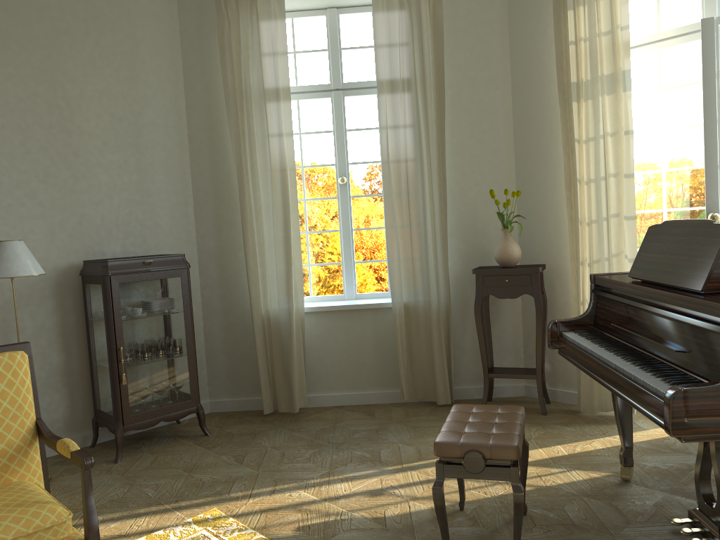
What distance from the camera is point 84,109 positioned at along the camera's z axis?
4633 mm

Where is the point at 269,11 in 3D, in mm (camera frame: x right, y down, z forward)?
(-713, -2038, 4918)

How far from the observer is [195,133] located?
5194 mm

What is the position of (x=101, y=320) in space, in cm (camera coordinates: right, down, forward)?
(-179, 35, 433)

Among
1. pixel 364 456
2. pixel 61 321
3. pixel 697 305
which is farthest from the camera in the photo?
pixel 61 321

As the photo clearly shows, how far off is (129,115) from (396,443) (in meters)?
3.20

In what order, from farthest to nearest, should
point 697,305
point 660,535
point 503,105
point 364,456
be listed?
point 503,105
point 364,456
point 660,535
point 697,305

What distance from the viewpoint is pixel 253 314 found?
198 inches

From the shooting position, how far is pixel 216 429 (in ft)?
16.0

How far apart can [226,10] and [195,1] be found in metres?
0.36

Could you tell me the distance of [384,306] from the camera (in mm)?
5190

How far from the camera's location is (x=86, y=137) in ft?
15.2

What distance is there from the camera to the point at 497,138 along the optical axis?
511 cm

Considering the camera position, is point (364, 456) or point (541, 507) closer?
point (541, 507)

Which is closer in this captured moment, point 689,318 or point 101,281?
point 689,318

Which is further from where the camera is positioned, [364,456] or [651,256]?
[364,456]

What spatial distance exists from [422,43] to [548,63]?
0.98m

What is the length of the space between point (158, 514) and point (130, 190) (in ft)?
8.32

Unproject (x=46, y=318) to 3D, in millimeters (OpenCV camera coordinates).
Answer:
(-2241, 350, 4461)

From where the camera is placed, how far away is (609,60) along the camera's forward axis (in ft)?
14.1

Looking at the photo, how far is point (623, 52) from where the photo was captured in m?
4.22

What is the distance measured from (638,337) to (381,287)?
115 inches

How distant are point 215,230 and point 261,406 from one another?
154 cm
